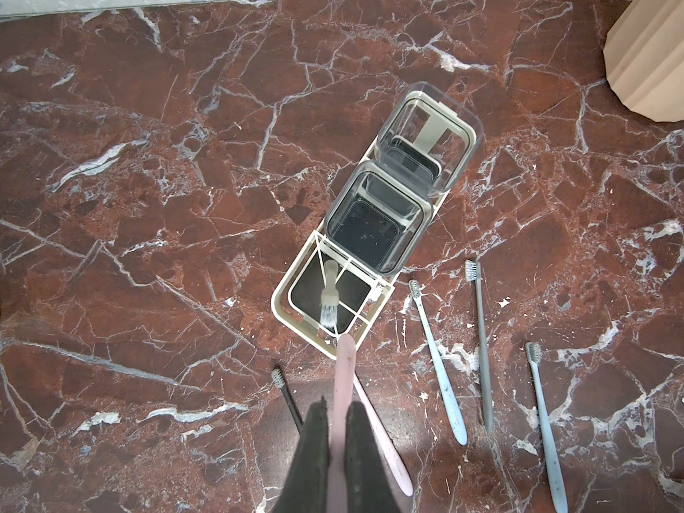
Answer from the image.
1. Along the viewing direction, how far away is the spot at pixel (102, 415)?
The spot at pixel (102, 415) lies at roughly 32.4 cm from the camera.
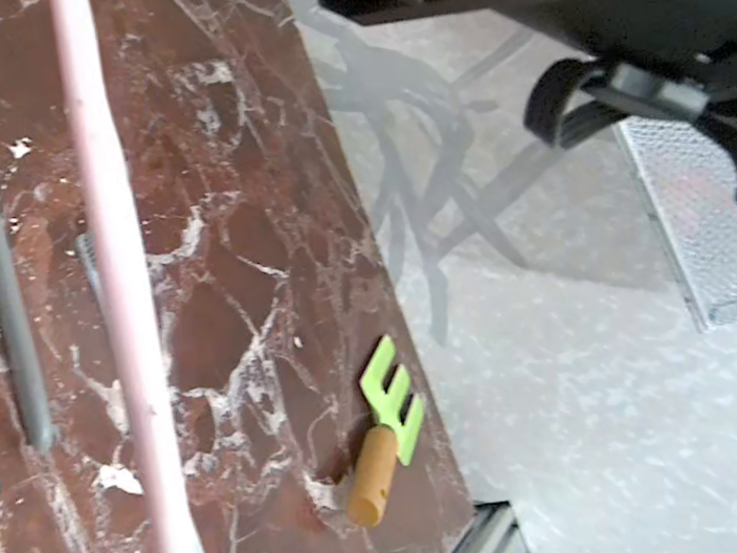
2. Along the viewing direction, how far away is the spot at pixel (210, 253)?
The spot at pixel (210, 253) lies at roughly 43.8 cm from the camera.
